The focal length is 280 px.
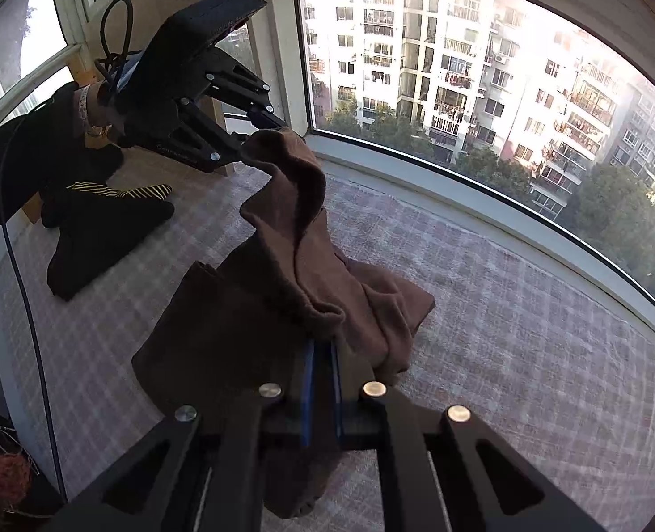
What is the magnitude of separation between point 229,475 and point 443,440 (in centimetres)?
5.8

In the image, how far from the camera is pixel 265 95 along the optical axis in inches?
8.24

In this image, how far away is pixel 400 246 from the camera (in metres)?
0.318

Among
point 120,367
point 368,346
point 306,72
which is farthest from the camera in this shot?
point 306,72

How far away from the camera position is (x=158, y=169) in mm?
449

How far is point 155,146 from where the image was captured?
148mm

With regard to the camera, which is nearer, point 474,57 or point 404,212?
point 474,57

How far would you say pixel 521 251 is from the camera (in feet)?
0.992

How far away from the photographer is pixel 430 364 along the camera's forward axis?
243mm

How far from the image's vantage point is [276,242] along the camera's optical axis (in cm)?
15.7

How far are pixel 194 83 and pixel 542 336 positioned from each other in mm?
422

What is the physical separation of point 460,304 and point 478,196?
6.32 inches

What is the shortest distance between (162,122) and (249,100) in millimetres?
84

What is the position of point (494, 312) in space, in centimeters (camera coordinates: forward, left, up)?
(26.5, -18.7, -5.3)

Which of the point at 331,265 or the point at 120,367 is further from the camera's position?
the point at 120,367

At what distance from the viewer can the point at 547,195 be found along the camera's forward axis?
27.5 centimetres

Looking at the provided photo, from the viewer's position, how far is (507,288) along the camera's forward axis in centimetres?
27.8

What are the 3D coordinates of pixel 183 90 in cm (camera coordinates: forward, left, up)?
(14.9, 10.3, 12.7)

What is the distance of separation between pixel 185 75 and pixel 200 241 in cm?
22.9

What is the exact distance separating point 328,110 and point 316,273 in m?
0.326

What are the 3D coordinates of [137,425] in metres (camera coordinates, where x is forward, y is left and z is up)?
(0.212, 0.210, -0.178)

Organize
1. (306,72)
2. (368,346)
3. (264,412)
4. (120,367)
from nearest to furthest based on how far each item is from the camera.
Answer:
(264,412) < (368,346) < (120,367) < (306,72)
